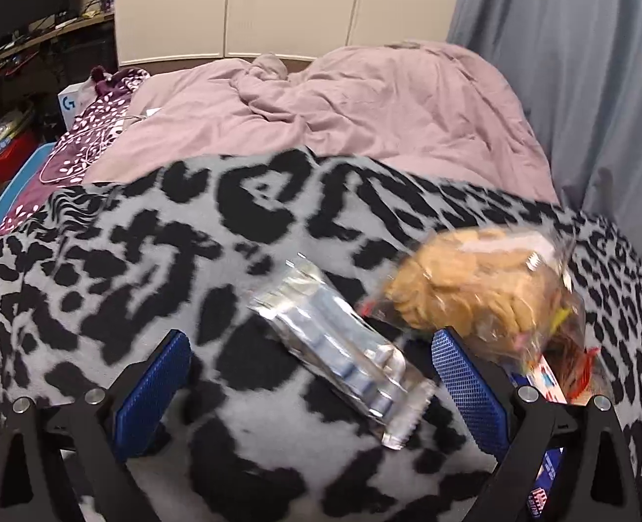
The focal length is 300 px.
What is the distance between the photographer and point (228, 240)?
6.49 inches

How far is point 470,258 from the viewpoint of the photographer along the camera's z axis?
5.01 inches

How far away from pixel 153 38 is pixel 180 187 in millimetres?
1086

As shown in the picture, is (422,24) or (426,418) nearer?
(426,418)

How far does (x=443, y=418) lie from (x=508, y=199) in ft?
0.728

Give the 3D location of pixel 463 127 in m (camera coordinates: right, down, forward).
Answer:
(0.330, -0.299, 0.593)

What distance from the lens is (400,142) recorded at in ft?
1.972

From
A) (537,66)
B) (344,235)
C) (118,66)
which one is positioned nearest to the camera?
(344,235)

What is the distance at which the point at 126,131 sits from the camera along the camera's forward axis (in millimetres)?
435

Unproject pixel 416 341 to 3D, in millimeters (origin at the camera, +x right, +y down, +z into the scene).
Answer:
(50, 42, 149)

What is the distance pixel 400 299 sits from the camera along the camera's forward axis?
0.480 feet

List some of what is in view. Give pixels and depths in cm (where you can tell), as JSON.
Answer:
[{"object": "silver foil packet", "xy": [343, 353], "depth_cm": 12.3}, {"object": "biscuit bag", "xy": [476, 289], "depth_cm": 11.3}, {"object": "rumpled pink duvet", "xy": [338, 111]}]

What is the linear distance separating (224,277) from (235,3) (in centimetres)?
107.5

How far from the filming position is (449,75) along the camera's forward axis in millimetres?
608

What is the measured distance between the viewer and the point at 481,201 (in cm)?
23.6

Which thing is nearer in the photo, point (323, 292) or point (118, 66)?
point (323, 292)

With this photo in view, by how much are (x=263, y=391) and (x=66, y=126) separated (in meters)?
1.351

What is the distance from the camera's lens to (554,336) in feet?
0.437
